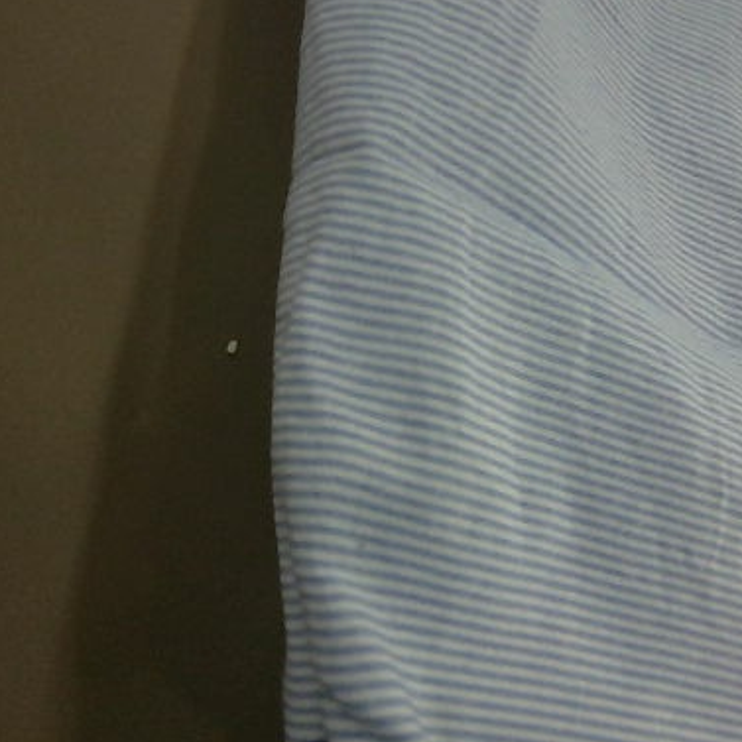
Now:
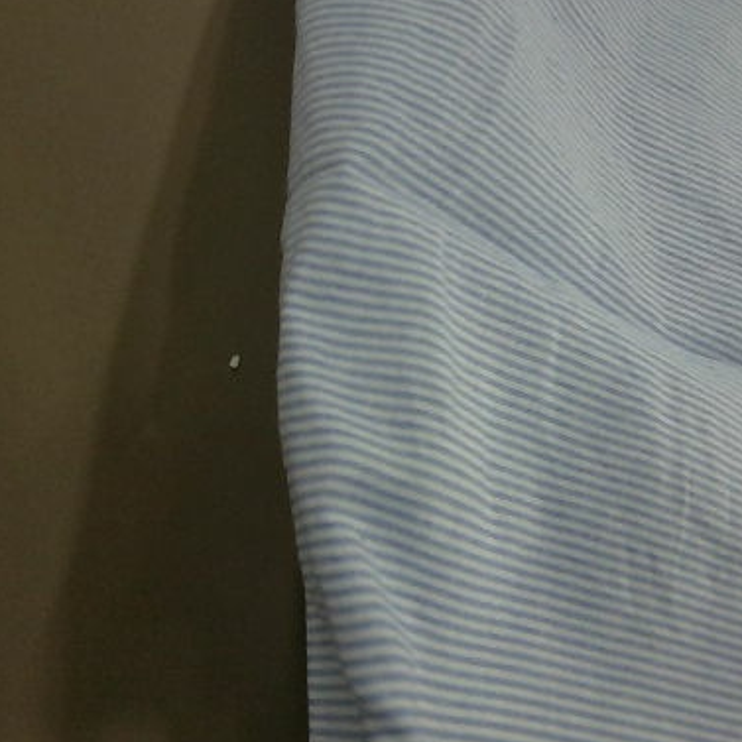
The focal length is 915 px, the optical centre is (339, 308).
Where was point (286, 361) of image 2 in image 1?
[292, 352]
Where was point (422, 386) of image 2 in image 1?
[438, 383]
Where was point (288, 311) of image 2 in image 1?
[300, 300]
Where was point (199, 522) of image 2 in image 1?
[200, 520]
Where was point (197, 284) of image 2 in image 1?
[195, 270]
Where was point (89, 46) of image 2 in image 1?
[79, 20]
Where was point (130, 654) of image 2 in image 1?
[129, 659]
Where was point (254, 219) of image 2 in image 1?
[254, 202]
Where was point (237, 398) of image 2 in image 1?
[238, 389]
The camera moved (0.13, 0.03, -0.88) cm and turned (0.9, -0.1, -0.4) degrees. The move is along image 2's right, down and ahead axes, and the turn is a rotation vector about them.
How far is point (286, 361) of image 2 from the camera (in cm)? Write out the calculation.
Match in image 1: (292, 352)
Lens distortion: small
Corrected for the turn = (292, 352) rotated by (-0.9, 0.1, 0.4) degrees = (293, 366)
Disparity in x = 293 - 286 = 7 px, too small to triangulate
Depth ≈ 16.1 cm
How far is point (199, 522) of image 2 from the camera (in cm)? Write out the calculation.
Match in image 1: (200, 520)
Lens distortion: small
Corrected for the turn = (200, 520) rotated by (-0.9, 0.1, 0.4) degrees = (200, 534)
Disparity in y = 534 - 522 = 12 px
Pixels from centre = 534 - 308 = 226 px
Depth = (focal length * move down - pixels from centre * move ahead) / disparity = (915 * 0.03 - 226 * (-0.88)) / 12 = (27.45 - (-198.88)) / 12 = 226.33 / 12 = 18.9 cm
